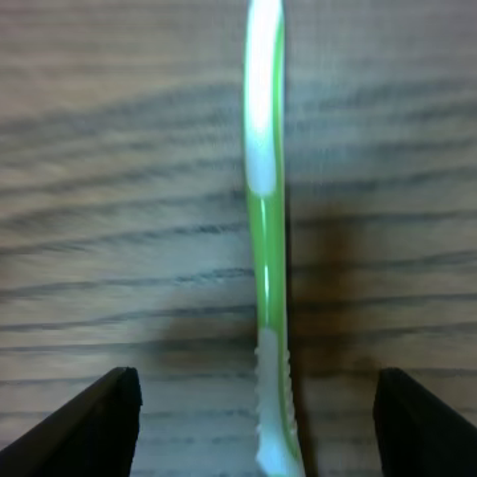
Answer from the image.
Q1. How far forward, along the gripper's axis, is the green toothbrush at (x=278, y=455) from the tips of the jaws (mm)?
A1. Estimated 6 mm.

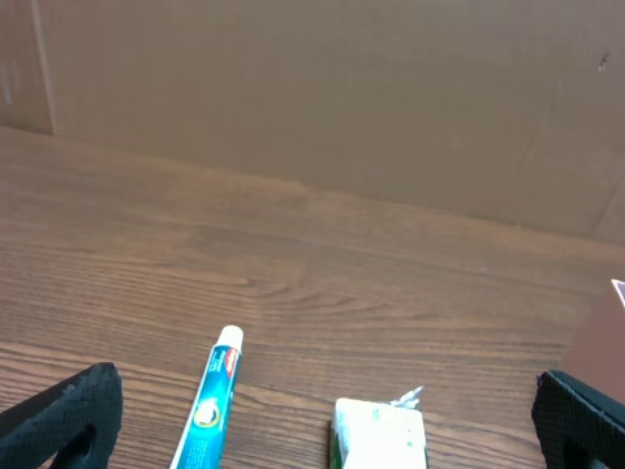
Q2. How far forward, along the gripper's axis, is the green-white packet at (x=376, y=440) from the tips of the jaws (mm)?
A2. Estimated 97 mm.

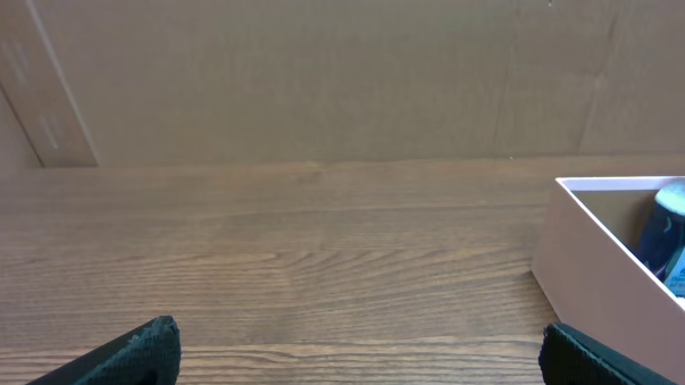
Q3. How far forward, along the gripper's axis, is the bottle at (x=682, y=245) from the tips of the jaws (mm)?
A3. Estimated 178 mm.

